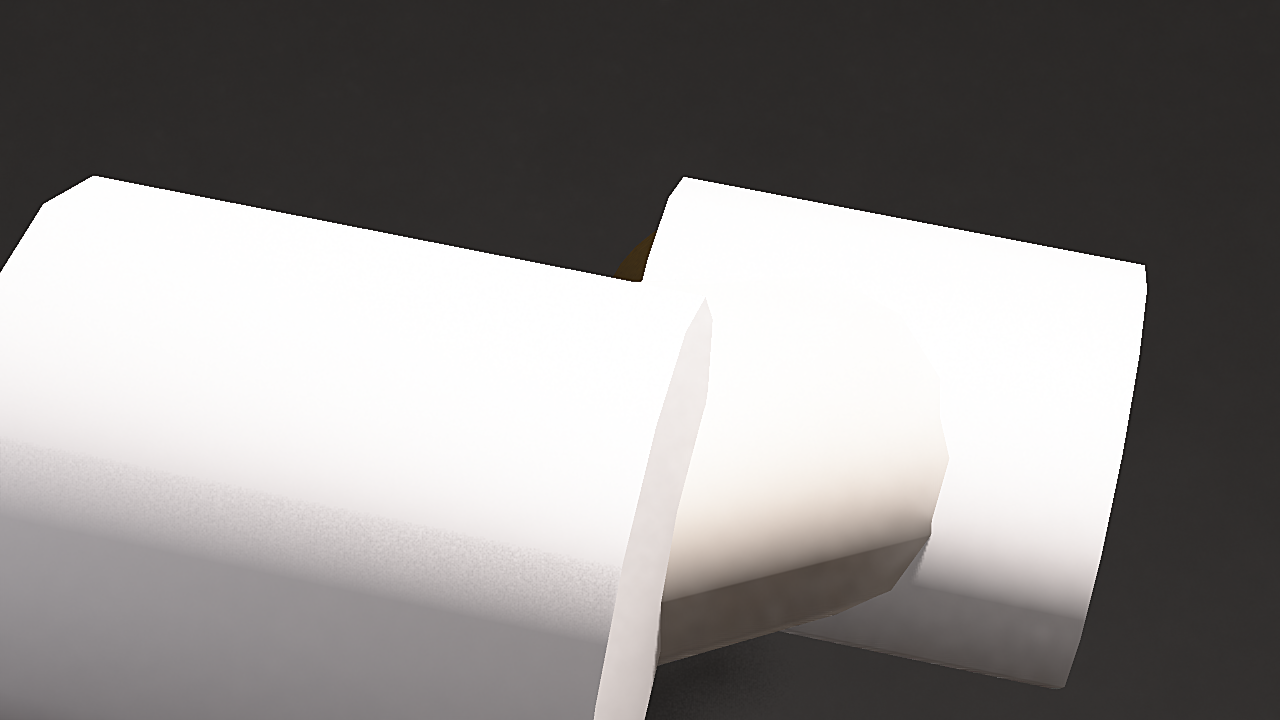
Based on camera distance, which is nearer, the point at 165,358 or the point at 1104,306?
the point at 165,358

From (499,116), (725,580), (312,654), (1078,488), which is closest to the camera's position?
(312,654)

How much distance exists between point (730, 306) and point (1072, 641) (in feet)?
0.410

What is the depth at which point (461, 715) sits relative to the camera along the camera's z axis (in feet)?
1.416

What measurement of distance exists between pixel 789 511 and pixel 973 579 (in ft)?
0.275

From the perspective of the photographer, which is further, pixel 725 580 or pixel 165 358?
pixel 725 580

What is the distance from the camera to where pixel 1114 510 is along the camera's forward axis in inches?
51.85

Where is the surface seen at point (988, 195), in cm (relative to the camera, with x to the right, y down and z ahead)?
(20.4, -9.6, 150.2)

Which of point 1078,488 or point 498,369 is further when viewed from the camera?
point 1078,488

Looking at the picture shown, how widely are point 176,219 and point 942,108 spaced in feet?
3.722

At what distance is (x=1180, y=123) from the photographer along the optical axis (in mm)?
1567

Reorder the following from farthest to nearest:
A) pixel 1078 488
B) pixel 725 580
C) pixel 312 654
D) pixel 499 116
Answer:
pixel 499 116 > pixel 1078 488 > pixel 725 580 > pixel 312 654

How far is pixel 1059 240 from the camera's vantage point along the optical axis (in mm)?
1475

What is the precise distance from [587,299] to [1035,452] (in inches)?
6.89

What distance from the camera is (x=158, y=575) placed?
1.422ft

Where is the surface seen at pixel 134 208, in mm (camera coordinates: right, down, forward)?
(-93, -28, 469)

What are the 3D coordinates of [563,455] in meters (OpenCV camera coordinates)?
(-0.013, 0.016, 0.430)

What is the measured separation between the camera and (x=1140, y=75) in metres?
1.601

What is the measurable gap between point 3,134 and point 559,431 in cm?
111.7

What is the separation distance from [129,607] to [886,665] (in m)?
0.827

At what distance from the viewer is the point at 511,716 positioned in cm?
43.0

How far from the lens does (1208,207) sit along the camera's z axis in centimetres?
150.8

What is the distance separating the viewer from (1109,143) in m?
1.547
